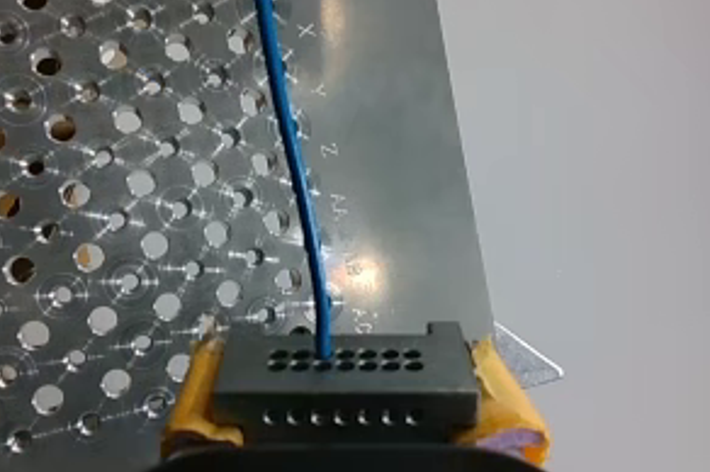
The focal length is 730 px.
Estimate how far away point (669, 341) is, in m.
1.007
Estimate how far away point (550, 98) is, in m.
0.950
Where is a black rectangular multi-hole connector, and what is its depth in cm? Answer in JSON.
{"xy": [392, 392], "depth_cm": 11.0}
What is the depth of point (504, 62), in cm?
93.1
